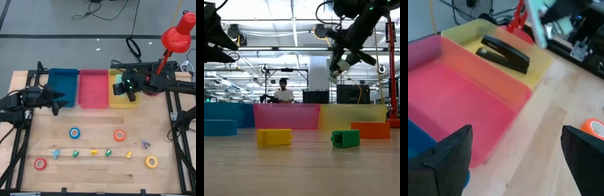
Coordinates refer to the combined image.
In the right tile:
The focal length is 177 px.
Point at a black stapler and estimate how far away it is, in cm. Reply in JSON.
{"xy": [504, 52], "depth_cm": 48.6}
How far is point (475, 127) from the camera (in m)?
0.338
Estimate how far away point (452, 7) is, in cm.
280.6
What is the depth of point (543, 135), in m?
0.372
